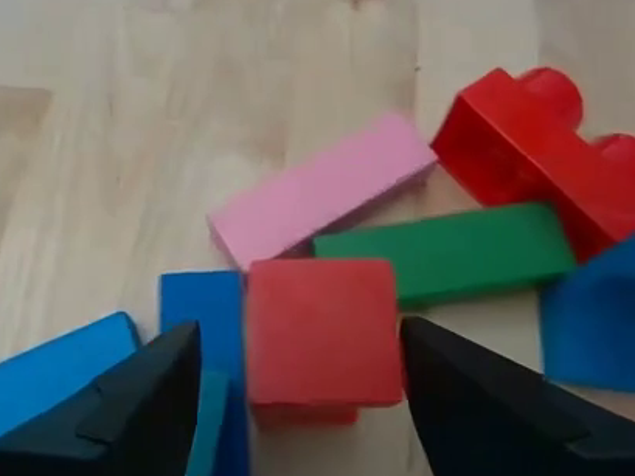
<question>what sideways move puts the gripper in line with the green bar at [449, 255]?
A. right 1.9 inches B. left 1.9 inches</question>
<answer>A.</answer>
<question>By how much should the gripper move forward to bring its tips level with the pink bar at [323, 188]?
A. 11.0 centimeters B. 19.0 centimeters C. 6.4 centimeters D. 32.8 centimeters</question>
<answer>C.</answer>
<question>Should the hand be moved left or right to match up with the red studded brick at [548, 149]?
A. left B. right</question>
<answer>B.</answer>
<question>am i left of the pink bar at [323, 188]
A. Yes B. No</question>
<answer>A.</answer>
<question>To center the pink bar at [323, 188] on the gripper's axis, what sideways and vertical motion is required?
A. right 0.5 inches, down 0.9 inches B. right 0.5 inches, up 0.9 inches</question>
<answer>B.</answer>
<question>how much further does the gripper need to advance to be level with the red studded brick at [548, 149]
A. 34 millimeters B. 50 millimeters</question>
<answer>B.</answer>
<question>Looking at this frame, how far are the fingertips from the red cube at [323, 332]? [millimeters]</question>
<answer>14 millimeters</answer>
